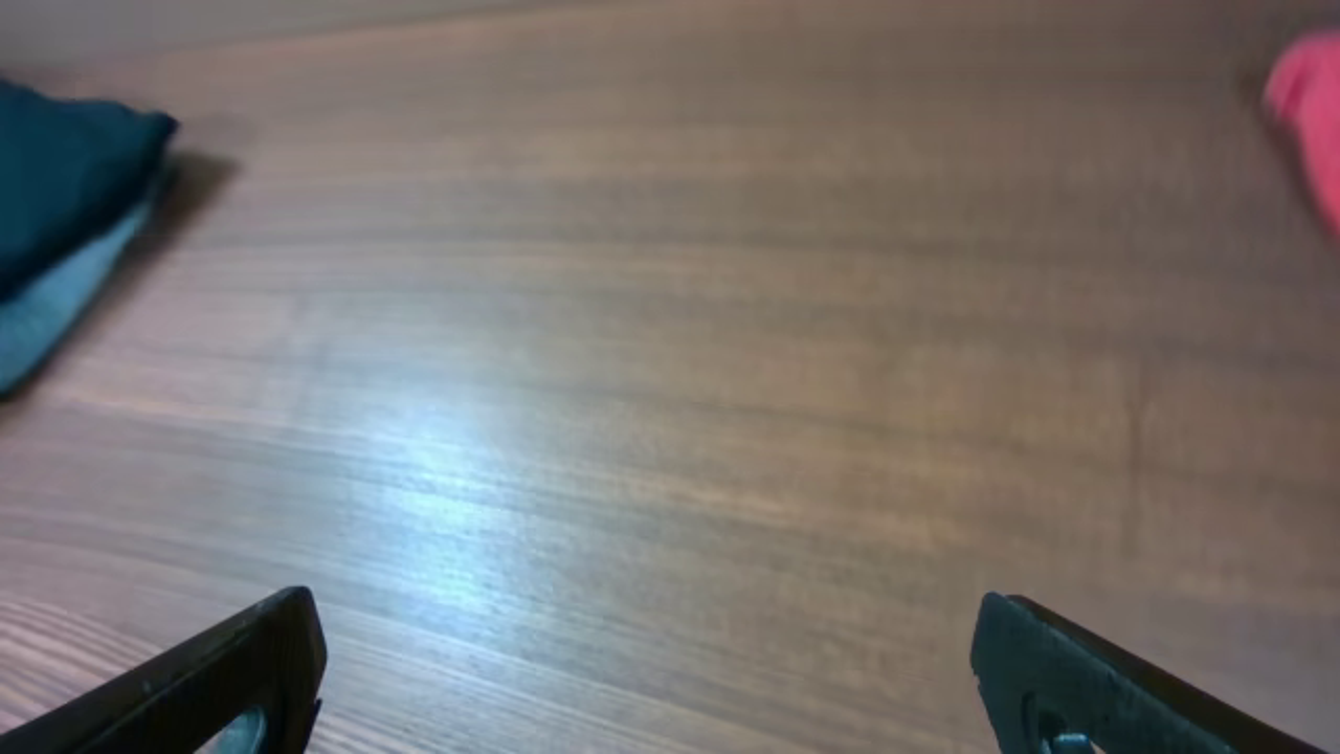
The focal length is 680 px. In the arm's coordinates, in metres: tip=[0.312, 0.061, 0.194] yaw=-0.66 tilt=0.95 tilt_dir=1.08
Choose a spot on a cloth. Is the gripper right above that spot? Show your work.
Cloth: at (1305, 76)
Going straight down, the gripper lands at: (783, 705)
Offset right in the image ≈ 0.262 m
Offset up in the image ≈ 0.259 m
Image right, in the arm's axes = (cos(yaw), sin(yaw)) = (cos(-0.66), sin(-0.66)) = (0.790, -0.613)
Image up, in the arm's axes = (-sin(yaw), cos(yaw)) = (0.613, 0.790)
Move = offset right · image right + offset up · image up = 0.262 · (0.790, -0.613) + 0.259 · (0.613, 0.790) = (0.366, 0.044) m
Target = tip + move = (0.312, 0.061) + (0.366, 0.044) = (0.678, 0.105) m
Length of the move = √(0.366² + 0.044²) = 0.369 m
Lined up (within 0.02 m)? 0.369 ≥ 0.02, so no
